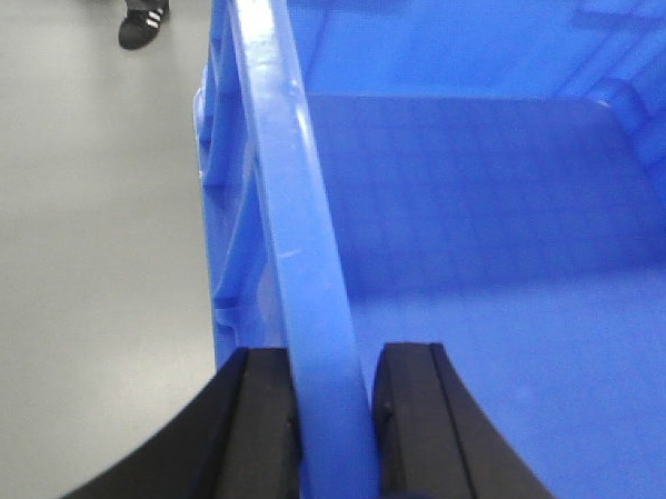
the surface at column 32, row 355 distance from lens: 119.0 cm
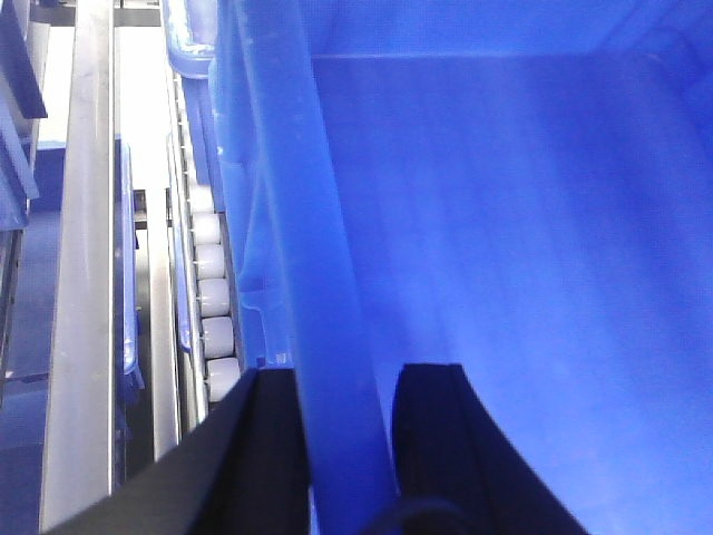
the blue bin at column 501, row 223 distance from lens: 31.2 cm
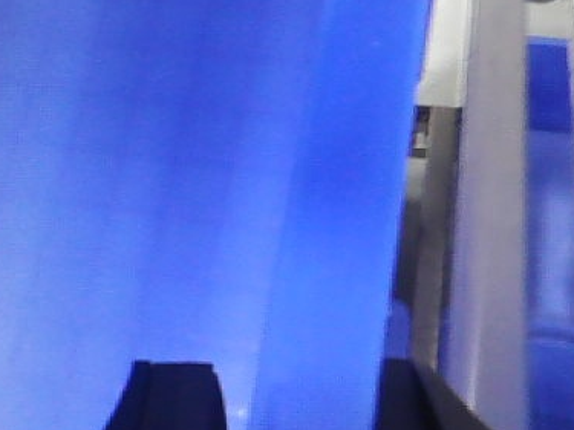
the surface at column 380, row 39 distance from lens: 14.1 cm
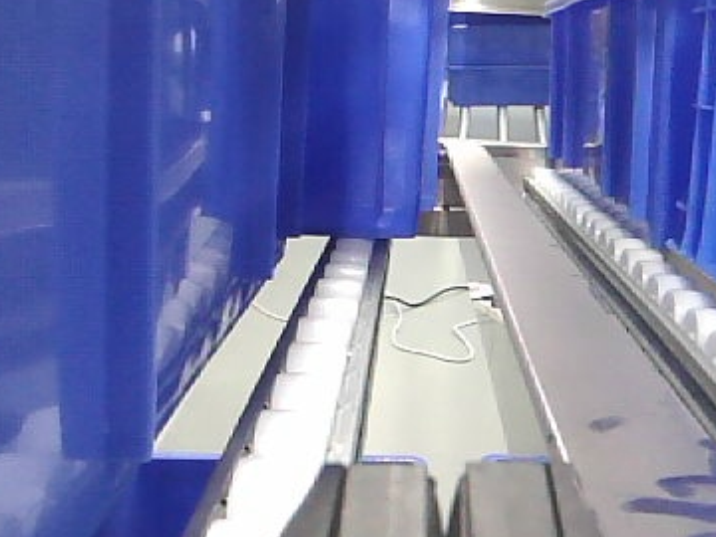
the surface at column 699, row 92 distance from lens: 48.9 cm
